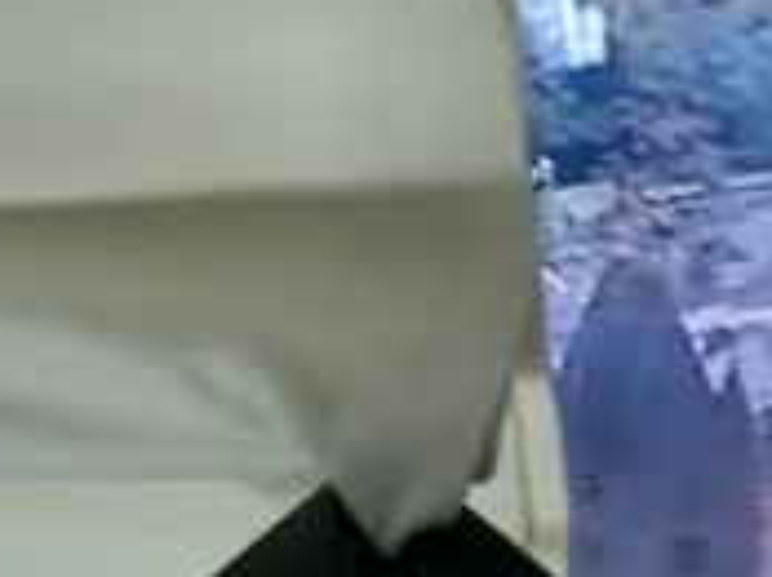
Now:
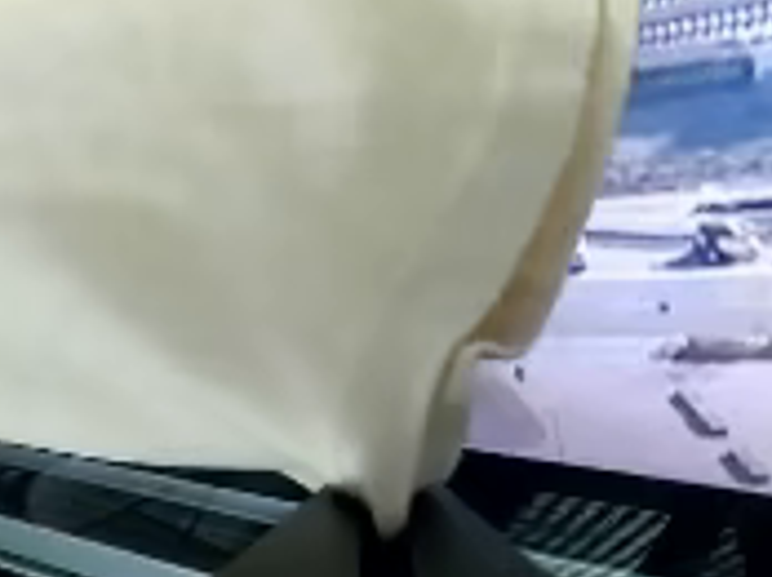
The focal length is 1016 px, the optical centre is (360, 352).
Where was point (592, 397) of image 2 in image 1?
out of view
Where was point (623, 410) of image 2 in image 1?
out of view
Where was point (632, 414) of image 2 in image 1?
out of view
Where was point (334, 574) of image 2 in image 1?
on the gripper
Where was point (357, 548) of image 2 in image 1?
on the gripper
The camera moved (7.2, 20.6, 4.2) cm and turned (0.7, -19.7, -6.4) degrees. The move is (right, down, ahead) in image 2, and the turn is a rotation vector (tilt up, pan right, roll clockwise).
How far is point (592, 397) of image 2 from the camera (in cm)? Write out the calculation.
Same point in image 1: out of view, so can't triangulate
Estimated depth: about 28.0 cm
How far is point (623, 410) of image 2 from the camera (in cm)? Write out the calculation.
Same point in image 1: out of view, so can't triangulate
Estimated depth: about 27.7 cm
